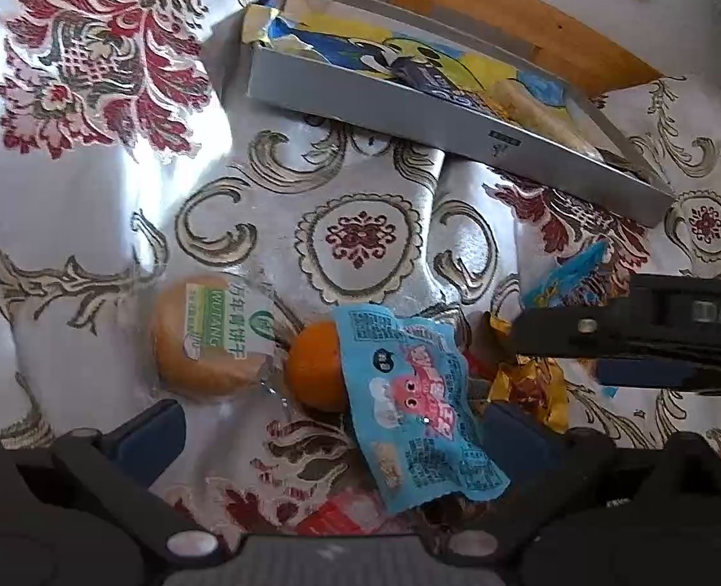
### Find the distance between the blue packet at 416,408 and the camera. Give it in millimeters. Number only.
178

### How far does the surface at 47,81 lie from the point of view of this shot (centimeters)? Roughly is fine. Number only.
19

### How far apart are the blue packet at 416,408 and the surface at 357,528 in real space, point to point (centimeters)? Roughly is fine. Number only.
5

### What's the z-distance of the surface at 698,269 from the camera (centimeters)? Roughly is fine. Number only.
36

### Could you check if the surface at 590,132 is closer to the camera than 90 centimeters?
Yes.

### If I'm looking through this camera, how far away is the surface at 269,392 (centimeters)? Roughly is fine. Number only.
19

